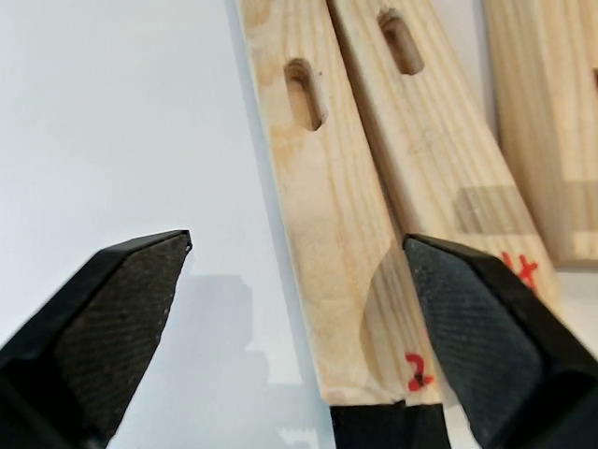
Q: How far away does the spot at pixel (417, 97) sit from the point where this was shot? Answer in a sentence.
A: The spot at pixel (417, 97) has a depth from the camera of 11.8 centimetres.
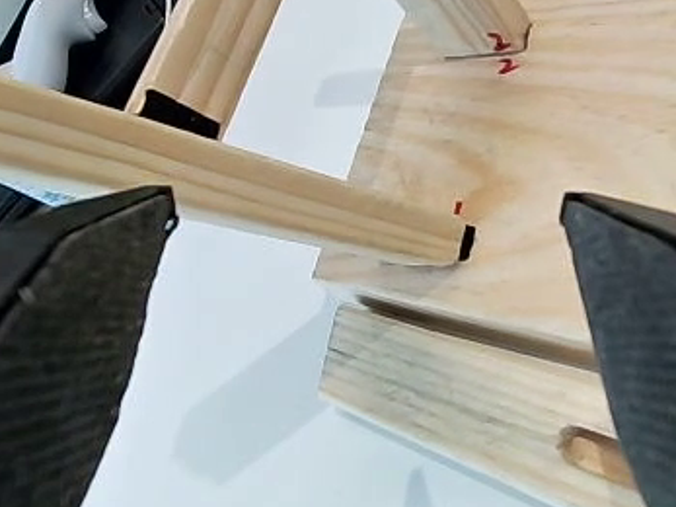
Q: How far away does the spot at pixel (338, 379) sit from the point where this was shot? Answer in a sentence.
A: The spot at pixel (338, 379) has a depth from the camera of 23.6 centimetres.
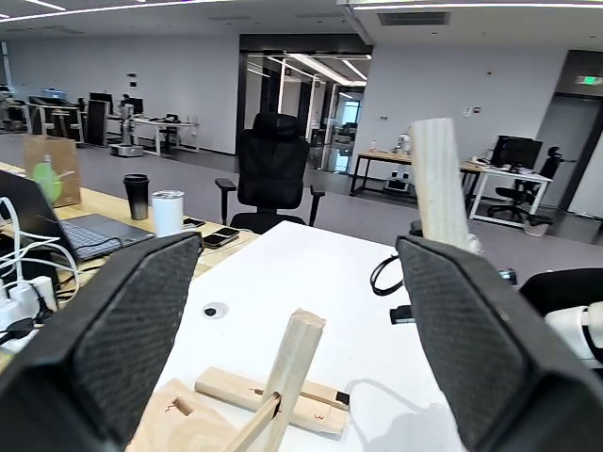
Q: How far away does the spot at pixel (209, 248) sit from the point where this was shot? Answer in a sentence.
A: The spot at pixel (209, 248) has a depth from the camera of 93.6 centimetres.
